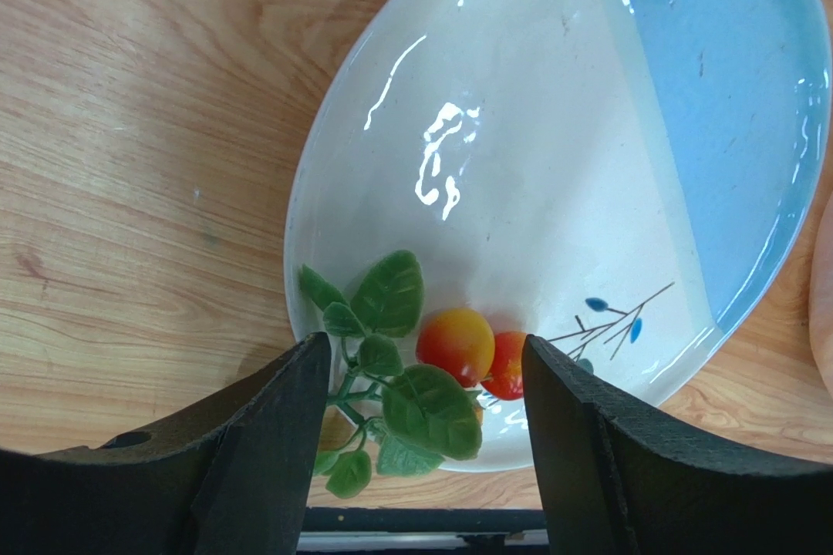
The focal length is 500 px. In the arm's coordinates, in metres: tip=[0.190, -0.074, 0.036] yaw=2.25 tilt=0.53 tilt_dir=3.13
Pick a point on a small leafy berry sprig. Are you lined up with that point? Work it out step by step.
Small leafy berry sprig: at (437, 381)
Spot straight below the gripper: (413, 326)
Error right in the picture: about 0.003 m
Error up in the picture: about -0.011 m
Picture right, in the arm's axes = (cos(yaw), sin(yaw)) = (cos(2.25), sin(2.25)) = (-0.628, 0.778)
Picture up, in the arm's axes = (-sin(yaw), cos(yaw)) = (-0.778, -0.628)
Move = error right * picture right + error up * picture up = 0.003 * (-0.628, 0.778) + (-0.011) * (-0.778, -0.628) = (0.007, 0.009) m
Target = tip + move = (0.190, -0.074) + (0.007, 0.009) = (0.197, -0.065) m
Distance to move = sqrt(0.007^2 + 0.009^2) = 0.011 m
Lined up (within 0.02 m)? 0.011 < 0.02, so yes
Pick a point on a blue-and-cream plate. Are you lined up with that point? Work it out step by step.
Blue-and-cream plate: at (530, 151)
Spot straight below the gripper: (413, 326)
Error right in the picture: about 0.042 m
Error up in the picture: about 0.051 m
Picture right, in the arm's axes = (cos(yaw), sin(yaw)) = (cos(2.25), sin(2.25)) = (-0.628, 0.778)
Picture up, in the arm's axes = (-sin(yaw), cos(yaw)) = (-0.778, -0.628)
Move = error right * picture right + error up * picture up = 0.042 * (-0.628, 0.778) + 0.051 * (-0.778, -0.628) = (-0.066, 0.001) m
Target = tip + move = (0.190, -0.074) + (-0.066, 0.001) = (0.124, -0.073) m
Distance to move = sqrt((-0.066)^2 + 0.001^2) = 0.066 m
Lined up (within 0.02 m)? 0.066 >= 0.02, so no
